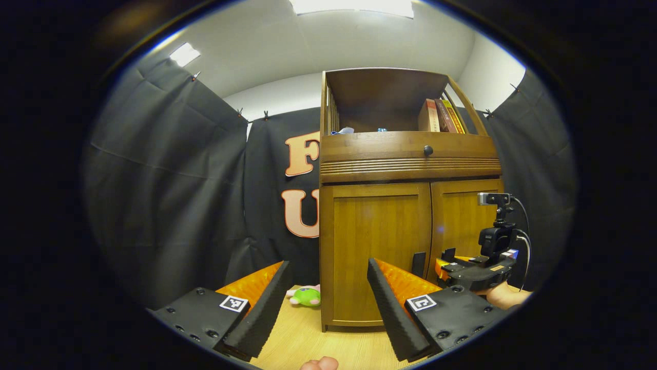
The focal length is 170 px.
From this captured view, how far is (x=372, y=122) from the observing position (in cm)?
83.8

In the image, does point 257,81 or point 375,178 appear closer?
point 375,178

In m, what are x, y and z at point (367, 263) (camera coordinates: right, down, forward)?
(0.096, 0.215, 0.354)

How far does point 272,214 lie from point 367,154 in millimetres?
802

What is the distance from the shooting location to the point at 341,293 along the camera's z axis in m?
0.348

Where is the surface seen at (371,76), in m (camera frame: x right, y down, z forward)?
(0.204, -0.586, 0.591)

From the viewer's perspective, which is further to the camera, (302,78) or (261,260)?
(302,78)

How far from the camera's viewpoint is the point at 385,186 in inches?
15.01

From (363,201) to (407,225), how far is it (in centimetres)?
13.0

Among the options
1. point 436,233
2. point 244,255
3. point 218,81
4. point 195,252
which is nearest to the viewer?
point 436,233

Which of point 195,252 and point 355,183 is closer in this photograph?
point 355,183

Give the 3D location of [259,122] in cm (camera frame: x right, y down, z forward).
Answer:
(-55.2, -59.4, 115.7)

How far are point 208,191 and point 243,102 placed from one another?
6.201 feet

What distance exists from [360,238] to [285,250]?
0.742m

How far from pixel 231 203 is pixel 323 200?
28.75 inches

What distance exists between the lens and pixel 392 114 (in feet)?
2.709

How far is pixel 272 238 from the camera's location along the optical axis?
97.6cm

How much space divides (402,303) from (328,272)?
0.340 m

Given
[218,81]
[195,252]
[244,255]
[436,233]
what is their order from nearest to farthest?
[436,233] < [195,252] < [244,255] < [218,81]

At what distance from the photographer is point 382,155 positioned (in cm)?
39.8

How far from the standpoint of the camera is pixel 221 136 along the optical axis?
0.851 meters

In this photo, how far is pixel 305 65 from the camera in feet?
5.349

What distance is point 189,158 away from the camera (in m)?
0.602
